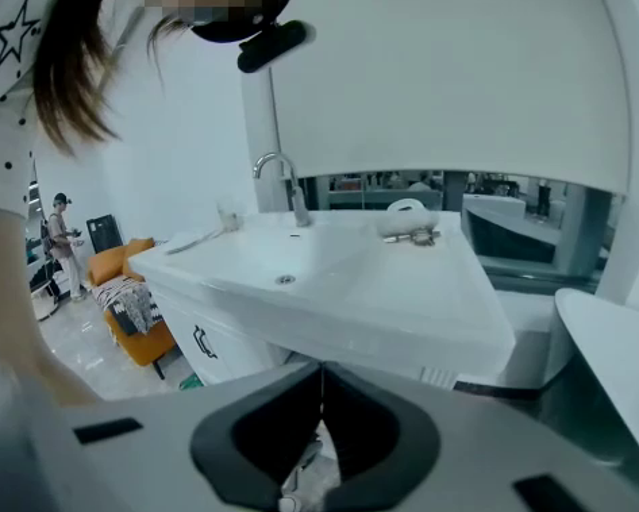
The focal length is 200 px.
Query: What distance separates the bent tap at (301, 208) from the camera?
Result: 0.647 m
Query: Is it the spot at pixel (266, 211) or the sink at (295, 266) that's farther from the camera?
Result: the spot at pixel (266, 211)
Query: The spot at pixel (169, 315) or the big white bench at (431, 304): which one is farther away from the camera?
Result: the spot at pixel (169, 315)
Query: Depth reading at the spot at pixel (489, 385)?
Result: 0.602 m
Query: How much extra distance from the camera does the spot at pixel (469, 216) have compared with the spot at pixel (224, 85)?
Result: 0.603 m
Query: Compute the depth of the spot at pixel (261, 165) in camera coordinates.
Result: 0.592 m
